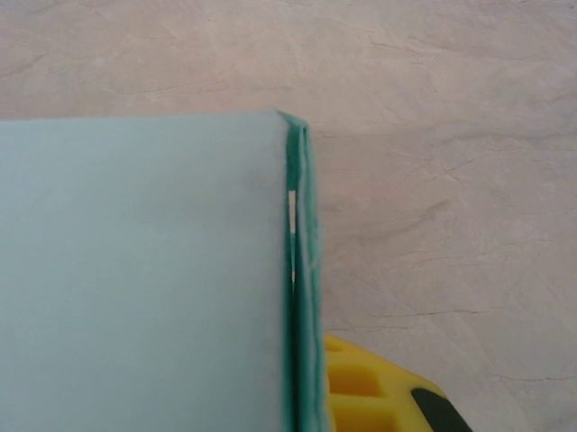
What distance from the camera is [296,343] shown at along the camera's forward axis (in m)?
0.081

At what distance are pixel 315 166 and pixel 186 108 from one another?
11.3 cm

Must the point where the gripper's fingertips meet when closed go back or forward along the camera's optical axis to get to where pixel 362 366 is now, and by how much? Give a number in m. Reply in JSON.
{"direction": "back", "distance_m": 0.022}

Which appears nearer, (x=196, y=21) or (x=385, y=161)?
(x=385, y=161)

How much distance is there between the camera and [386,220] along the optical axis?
22.1 cm

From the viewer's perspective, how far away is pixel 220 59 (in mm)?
295

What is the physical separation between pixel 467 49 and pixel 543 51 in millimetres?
59

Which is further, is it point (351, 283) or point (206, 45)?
point (206, 45)

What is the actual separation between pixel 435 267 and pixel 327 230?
6.6cm

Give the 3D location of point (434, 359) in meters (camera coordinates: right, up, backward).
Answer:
(0.078, -0.074, -0.182)

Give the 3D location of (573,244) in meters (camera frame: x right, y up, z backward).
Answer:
(0.172, -0.016, -0.208)

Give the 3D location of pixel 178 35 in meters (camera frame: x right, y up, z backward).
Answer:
(-0.094, 0.161, -0.312)

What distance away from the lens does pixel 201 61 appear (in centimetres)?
29.5

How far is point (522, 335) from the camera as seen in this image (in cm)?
18.6

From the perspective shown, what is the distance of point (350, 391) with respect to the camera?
0.235 ft

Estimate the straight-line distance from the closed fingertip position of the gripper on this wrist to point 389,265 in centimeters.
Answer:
12.9

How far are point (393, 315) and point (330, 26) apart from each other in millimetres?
251

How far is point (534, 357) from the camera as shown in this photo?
0.594ft

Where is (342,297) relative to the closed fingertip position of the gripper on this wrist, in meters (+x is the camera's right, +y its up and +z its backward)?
(0.031, -0.010, -0.106)

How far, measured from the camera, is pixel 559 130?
9.75 inches

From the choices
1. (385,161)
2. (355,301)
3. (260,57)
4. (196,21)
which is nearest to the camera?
(355,301)

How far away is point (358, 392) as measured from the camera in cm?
7.2

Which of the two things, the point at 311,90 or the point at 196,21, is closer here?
the point at 311,90

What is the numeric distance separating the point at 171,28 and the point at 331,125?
0.593ft

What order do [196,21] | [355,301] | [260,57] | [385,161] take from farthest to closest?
[196,21], [260,57], [385,161], [355,301]

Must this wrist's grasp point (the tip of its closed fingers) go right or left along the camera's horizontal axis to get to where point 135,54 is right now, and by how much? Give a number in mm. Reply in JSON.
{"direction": "left", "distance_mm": 129}

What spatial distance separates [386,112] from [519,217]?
11.3cm
